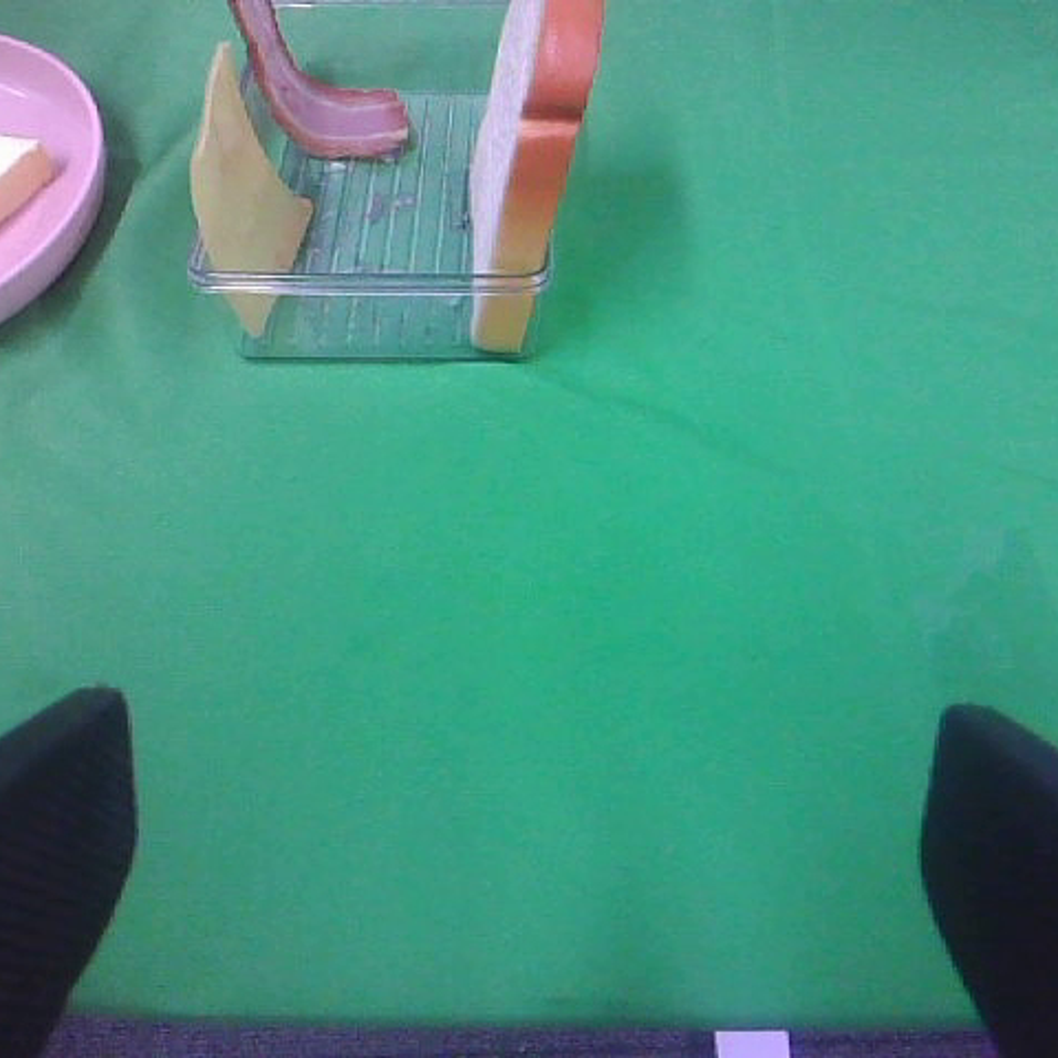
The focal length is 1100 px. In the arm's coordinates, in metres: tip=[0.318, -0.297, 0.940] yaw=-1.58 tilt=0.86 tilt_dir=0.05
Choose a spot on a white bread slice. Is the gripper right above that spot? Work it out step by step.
White bread slice: at (547, 56)
Where the gripper would land: (570, 966)
Gap right in the picture ~ -0.001 m
Gap up in the picture ~ 0.251 m
Picture right, in the arm's axes = (cos(yaw), sin(yaw)) = (cos(-1.58), sin(-1.58)) = (-0.009, -1.000)
Picture up, in the arm's axes = (-sin(yaw), cos(yaw)) = (1.000, -0.009)
Move = gap right * picture right + gap up * picture up = -0.001 * (-0.009, -1.000) + 0.251 * (1.000, -0.009) = (0.251, -0.001) m
Target = tip + move = (0.318, -0.297) + (0.251, -0.001) = (0.569, -0.298) m
Distance to move = sqrt(0.251**2 + (-0.001)**2) = 0.251 m
Lined up (within 0.02 m)? 0.251 >= 0.02, so no
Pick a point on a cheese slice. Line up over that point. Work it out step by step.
Cheese slice: at (254, 221)
Where the gripper would land: (570, 966)
Gap right in the picture ~ -0.119 m
Gap up in the picture ~ 0.270 m
Picture right, in the arm's axes = (cos(yaw), sin(yaw)) = (cos(-1.58), sin(-1.58)) = (-0.009, -1.000)
Picture up, in the arm's axes = (-sin(yaw), cos(yaw)) = (1.000, -0.009)
Move = gap right * picture right + gap up * picture up = -0.119 * (-0.009, -1.000) + 0.270 * (1.000, -0.009) = (0.271, 0.117) m
Target = tip + move = (0.318, -0.297) + (0.271, 0.117) = (0.589, -0.180) m
Distance to move = sqrt(0.271**2 + 0.117**2) = 0.295 m
Lined up to begin with (within 0.02 m)? 0.295 >= 0.02, so no
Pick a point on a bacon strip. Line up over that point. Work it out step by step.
Bacon strip: at (336, 122)
Where the gripper would land: (570, 966)
Gap right in the picture ~ -0.101 m
Gap up in the picture ~ 0.359 m
Picture right, in the arm's axes = (cos(yaw), sin(yaw)) = (cos(-1.58), sin(-1.58)) = (-0.009, -1.000)
Picture up, in the arm's axes = (-sin(yaw), cos(yaw)) = (1.000, -0.009)
Move = gap right * picture right + gap up * picture up = -0.101 * (-0.009, -1.000) + 0.359 * (1.000, -0.009) = (0.360, 0.098) m
Target = tip + move = (0.318, -0.297) + (0.360, 0.098) = (0.678, -0.199) m
Distance to move = sqrt(0.360**2 + 0.098**2) = 0.373 m
Lined up to begin with (within 0.02 m)? 0.373 >= 0.02, so no
